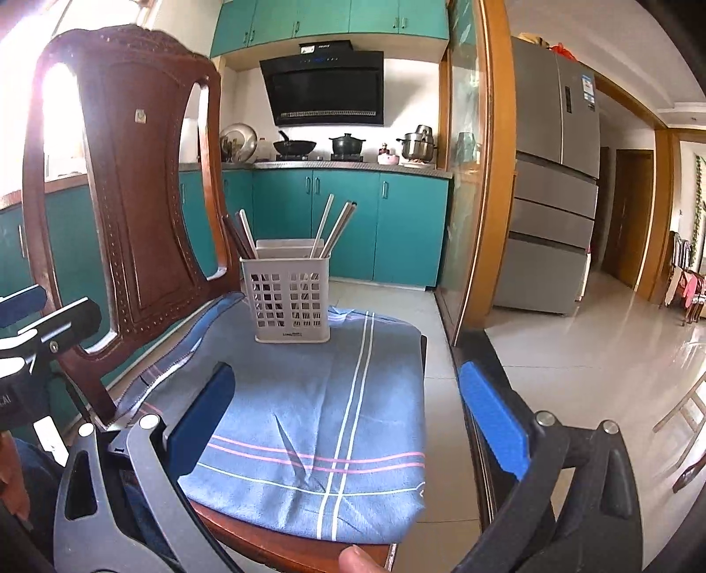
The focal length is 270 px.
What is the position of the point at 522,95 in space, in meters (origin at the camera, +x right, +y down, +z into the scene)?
(1.008, -1.110, 1.038)

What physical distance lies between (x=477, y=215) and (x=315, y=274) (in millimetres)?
822

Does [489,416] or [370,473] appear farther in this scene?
[370,473]

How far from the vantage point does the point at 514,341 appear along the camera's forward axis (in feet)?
4.042

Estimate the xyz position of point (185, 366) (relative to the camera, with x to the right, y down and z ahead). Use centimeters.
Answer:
(-25.9, 12.7, 36.4)

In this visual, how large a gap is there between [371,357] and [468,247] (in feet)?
2.956

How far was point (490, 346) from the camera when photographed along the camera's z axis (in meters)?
1.182

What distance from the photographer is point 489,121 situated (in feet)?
2.596

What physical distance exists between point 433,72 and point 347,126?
0.870 metres

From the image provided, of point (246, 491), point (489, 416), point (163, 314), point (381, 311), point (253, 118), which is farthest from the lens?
point (253, 118)

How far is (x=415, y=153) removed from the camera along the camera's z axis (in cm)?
172.0

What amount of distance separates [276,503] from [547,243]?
1770mm

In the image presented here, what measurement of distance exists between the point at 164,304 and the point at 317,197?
4.582ft

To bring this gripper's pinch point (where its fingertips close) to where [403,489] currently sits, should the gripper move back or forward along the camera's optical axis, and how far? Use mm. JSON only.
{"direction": "forward", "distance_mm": 71}

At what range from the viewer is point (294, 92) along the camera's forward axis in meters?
1.624

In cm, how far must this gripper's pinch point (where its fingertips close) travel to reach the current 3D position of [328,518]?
18.2

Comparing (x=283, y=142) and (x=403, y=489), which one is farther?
(x=283, y=142)

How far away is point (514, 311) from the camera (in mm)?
1557

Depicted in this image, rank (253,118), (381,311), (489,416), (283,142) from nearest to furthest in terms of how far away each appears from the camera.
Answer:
1. (489,416)
2. (381,311)
3. (283,142)
4. (253,118)

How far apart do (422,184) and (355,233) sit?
0.518 meters

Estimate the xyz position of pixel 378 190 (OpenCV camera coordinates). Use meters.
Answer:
(0.181, -0.578, 1.552)

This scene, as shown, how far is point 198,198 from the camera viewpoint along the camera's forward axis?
1140mm

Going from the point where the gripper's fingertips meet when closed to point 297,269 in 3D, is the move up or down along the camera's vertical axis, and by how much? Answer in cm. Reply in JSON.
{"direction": "up", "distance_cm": 6.4}

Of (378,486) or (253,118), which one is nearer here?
(378,486)

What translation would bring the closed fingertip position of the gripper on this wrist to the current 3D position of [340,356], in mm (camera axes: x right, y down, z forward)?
(-14, 76, 297)

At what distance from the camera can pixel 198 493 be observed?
0.182 m

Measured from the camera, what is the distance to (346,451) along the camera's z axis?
25.9 centimetres
